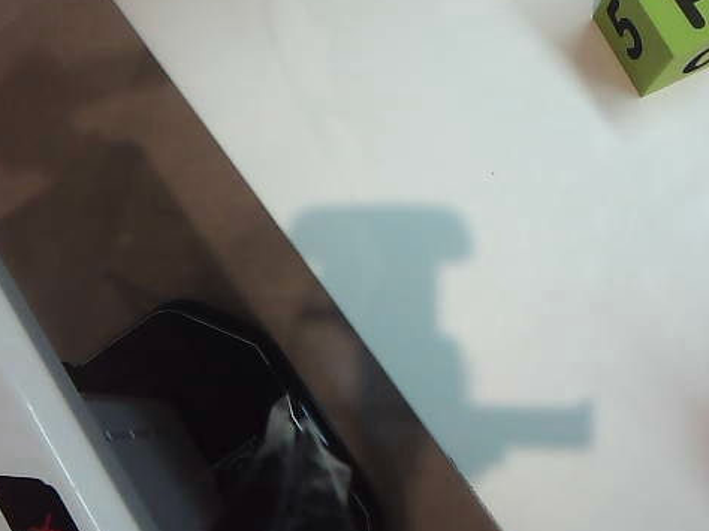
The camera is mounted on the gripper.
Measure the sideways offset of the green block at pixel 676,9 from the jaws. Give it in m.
Right 0.149 m
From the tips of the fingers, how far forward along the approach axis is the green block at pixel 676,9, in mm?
248 mm
